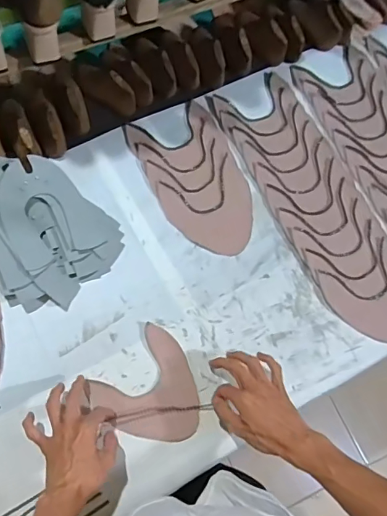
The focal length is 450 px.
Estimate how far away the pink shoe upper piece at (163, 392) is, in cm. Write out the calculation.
Edges: (148, 322), (181, 441)
True size ≈ 18.8 cm
Size in the image = √((181 - 148)² + (441 - 322)²) = 123 px
Depth = focal length · true size / size in the image = 450 · 18.8 / 123 = 68.8 cm
